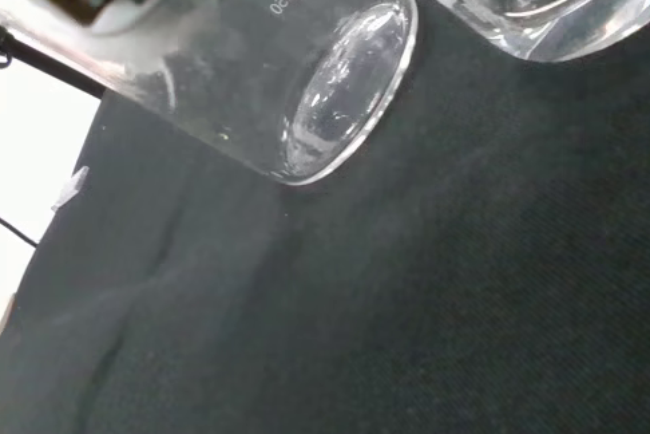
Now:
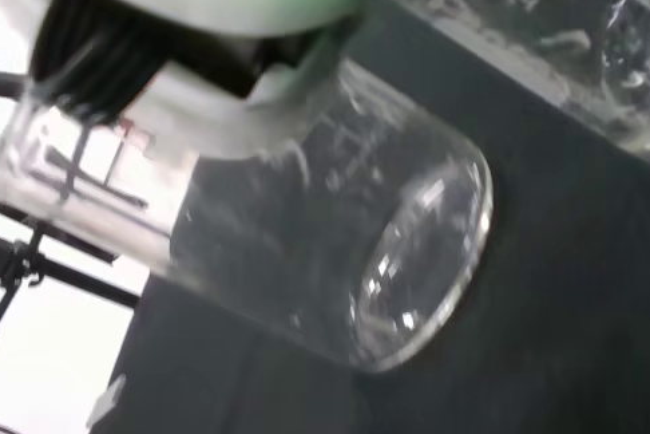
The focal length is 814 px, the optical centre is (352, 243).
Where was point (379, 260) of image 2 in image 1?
[313, 87]
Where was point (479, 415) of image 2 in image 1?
[370, 227]
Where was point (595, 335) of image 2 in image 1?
[465, 170]
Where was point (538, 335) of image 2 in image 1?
[425, 166]
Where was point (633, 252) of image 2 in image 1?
[508, 103]
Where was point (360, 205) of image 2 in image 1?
[297, 32]
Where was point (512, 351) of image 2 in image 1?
[404, 177]
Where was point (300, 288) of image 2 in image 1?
[235, 103]
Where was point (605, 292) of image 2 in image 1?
[480, 135]
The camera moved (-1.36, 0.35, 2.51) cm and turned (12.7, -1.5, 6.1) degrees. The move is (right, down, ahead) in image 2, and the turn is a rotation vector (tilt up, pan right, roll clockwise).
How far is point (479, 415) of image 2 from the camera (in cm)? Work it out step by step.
In image 1: (370, 227)
Lens distortion: small
With the camera's turn undone = (370, 227) rotated by (-12.7, 1.5, -6.1) degrees = (400, 406)
Shift in x = 400 − 479 = -79 px
Pixels from centre = 400 − 352 = 48 px
Depth = (focal length × move right − pixels from centre × move ahead) ÷ shift = (814 × (-1.36) − 48 × 2.51) ÷ (-79) = (-1107.04 − 120.48) ÷ (-79) = -1227.52 ÷ (-79) = 15.5 cm
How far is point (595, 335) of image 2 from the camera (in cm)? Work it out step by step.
In image 1: (465, 170)
Lens distortion: small
With the camera's turn undone = (465, 170) rotated by (-12.7, 1.5, -6.1) degrees = (488, 338)
Shift in x = 488 − 595 = -107 px
Pixels from centre = 488 − 352 = 136 px
Depth = (focal length × move right − pixels from centre × move ahead) ÷ shift = (814 × (-1.36) − 136 × 2.51) ÷ (-107) = (-1107.04 − 341.36) ÷ (-107) = -1448.4 ÷ (-107) = 13.5 cm
